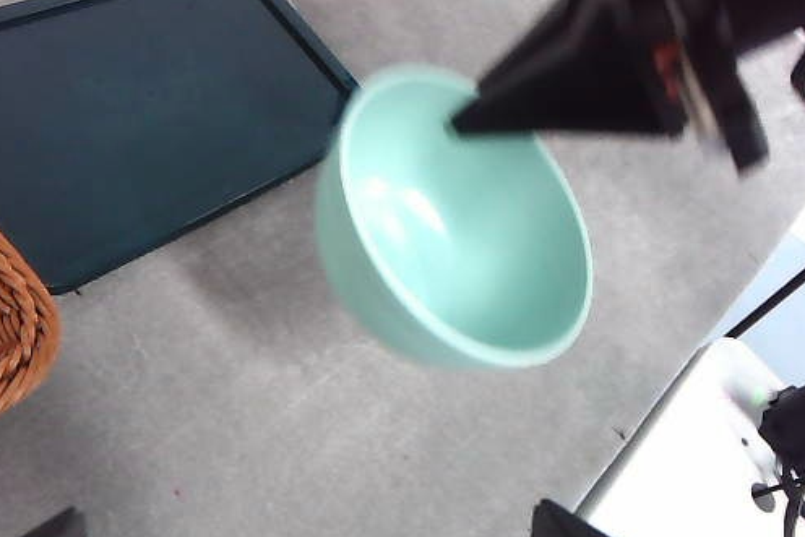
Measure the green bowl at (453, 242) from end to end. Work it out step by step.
Real size ≈ 12.9 cm
Opposite edges: (454, 75), (454, 365)
Size in the image = 365 - 75 = 290 px
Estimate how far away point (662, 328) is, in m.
0.519
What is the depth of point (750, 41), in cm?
28.5
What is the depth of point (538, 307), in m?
0.335
